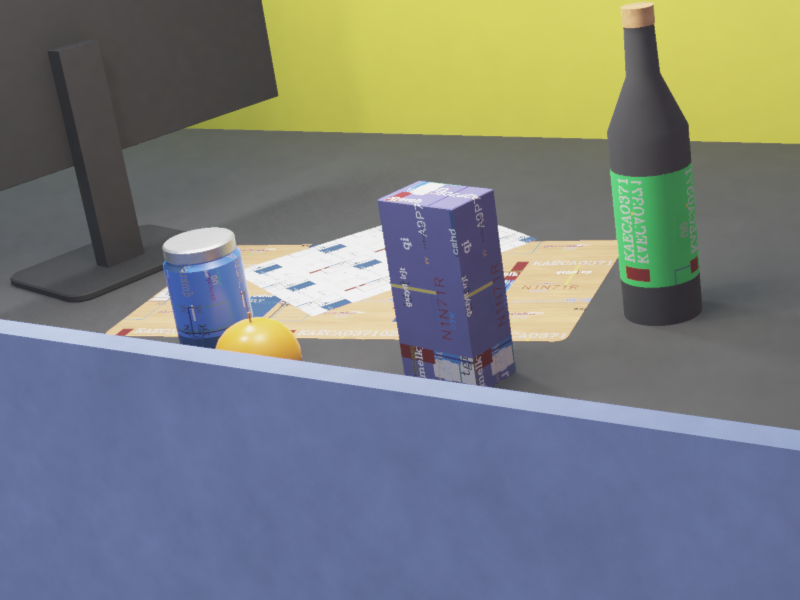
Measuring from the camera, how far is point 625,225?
136.1cm

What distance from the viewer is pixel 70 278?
1.751m

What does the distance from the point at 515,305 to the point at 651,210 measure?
205 millimetres

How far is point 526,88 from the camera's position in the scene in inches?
81.51

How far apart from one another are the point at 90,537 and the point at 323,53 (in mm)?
1325

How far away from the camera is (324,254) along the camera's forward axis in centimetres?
172.7

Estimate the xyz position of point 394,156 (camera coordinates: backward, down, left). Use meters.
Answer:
(-2.105, -0.210, 0.008)

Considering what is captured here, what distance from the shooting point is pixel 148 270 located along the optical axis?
1.745 m

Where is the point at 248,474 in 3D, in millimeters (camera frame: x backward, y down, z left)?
(-930, 113, 98)

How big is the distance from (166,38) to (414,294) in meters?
0.675

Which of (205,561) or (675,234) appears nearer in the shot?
(205,561)

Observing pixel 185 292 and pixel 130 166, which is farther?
pixel 130 166

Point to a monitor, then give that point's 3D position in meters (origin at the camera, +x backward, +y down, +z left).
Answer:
[112, 102], at (-1.766, -0.242, 0.353)

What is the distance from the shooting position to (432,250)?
1.264m

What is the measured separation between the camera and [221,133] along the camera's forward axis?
7.879 feet

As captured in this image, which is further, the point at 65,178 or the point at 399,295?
the point at 65,178

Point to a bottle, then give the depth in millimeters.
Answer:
[652, 185], 1330 millimeters

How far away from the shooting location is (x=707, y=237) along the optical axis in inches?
62.68

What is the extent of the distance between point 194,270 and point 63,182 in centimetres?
95.4
